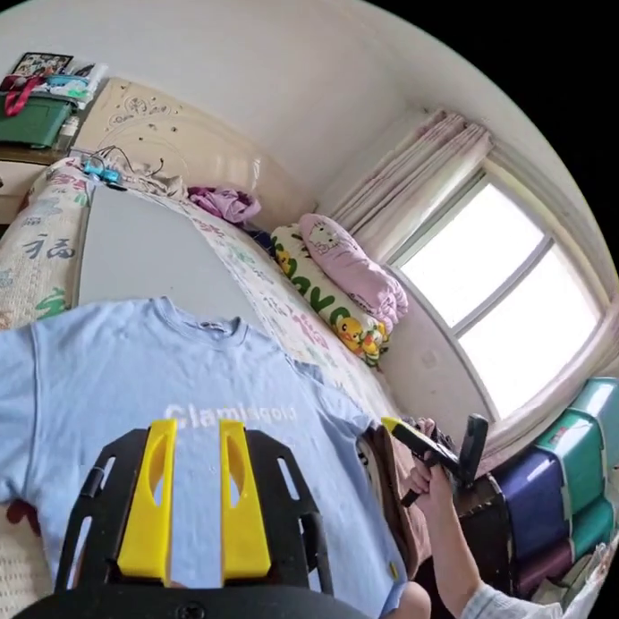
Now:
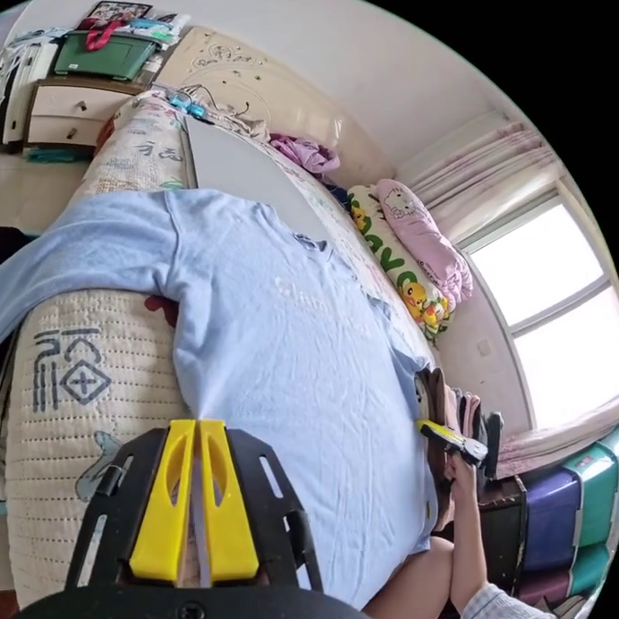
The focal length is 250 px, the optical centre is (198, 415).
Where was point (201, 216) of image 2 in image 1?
[72, 351]
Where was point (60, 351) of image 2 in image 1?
out of view
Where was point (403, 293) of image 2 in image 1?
[338, 331]
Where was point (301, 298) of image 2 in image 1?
[201, 425]
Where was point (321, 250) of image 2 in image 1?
[233, 331]
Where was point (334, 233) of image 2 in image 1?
[256, 292]
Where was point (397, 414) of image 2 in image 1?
[340, 501]
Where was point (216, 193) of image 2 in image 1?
[92, 308]
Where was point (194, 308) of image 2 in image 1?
[53, 518]
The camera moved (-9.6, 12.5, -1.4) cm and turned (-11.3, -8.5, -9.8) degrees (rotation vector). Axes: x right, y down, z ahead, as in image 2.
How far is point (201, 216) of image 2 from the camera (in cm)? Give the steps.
Match in image 1: (72, 351)
Lens distortion: too large to triangulate
Depth by eye ≈ 28.4 cm
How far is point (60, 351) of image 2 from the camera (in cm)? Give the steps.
Match in image 1: out of view, so can't triangulate
Depth by eye ≈ 17.8 cm
